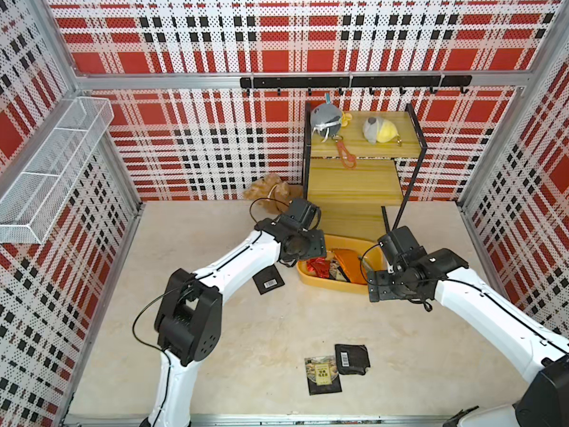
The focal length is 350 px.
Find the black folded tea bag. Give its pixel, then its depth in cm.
(351, 359), 88.5 cm
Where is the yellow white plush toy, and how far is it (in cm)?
(376, 130), 86.6 cm
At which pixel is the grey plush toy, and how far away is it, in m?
(325, 117), 0.870 m
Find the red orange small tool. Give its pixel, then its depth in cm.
(348, 160), 86.2 cm
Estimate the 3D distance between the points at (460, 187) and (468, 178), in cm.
3.9
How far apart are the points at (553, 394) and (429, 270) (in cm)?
22.1
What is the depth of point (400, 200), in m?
0.998
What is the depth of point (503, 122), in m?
1.022
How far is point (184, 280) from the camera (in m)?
0.543
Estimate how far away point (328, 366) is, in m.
0.868
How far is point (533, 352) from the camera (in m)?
0.441
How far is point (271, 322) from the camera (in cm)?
95.7
